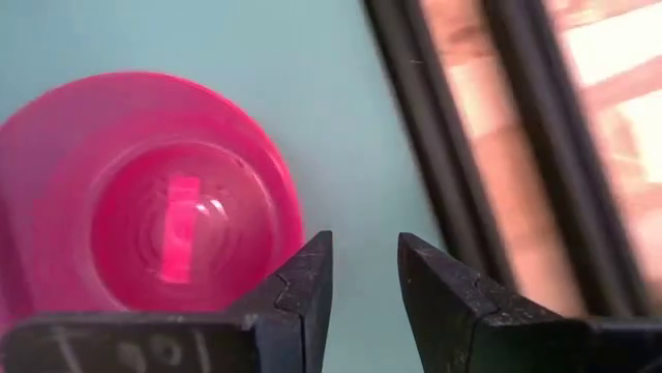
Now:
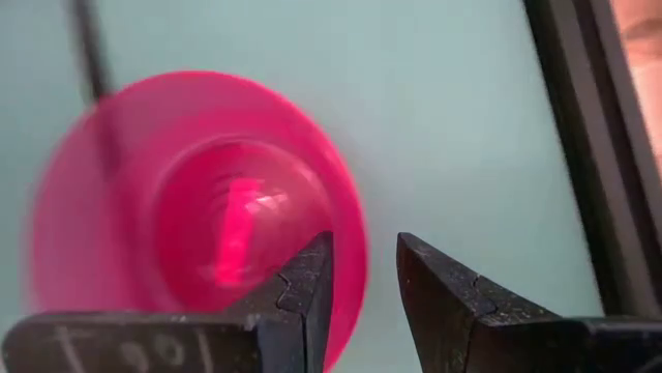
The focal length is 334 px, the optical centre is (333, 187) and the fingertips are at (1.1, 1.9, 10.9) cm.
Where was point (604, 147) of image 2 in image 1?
[436, 149]
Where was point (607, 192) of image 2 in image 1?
[445, 193]
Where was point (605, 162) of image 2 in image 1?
[438, 165]
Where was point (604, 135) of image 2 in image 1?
[434, 137]
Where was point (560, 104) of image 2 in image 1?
[404, 102]
